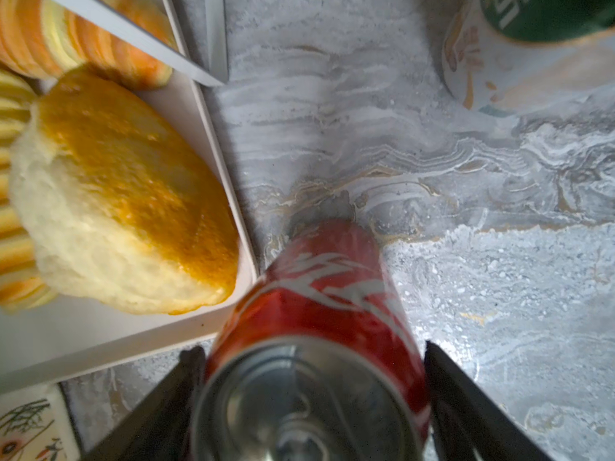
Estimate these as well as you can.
**Along the approach axis only, how far from the fingertips to the green-topped can @ (538, 21)?**
1.2 in.

**Compute the displacement from the fingertips to the red soda can @ (319, 305) in the end-effector frame.**
Right 0.1 in, up 1.3 in, back 0.3 in.

**Does pointing the jaws straight at the green-topped can @ (538, 21) require an upward or a downward shift in the gripper camera image?**
Up.

**Need the left-right offset of the green-topped can @ (538, 21) wrt the fingertips.**
Right 2.5 in.

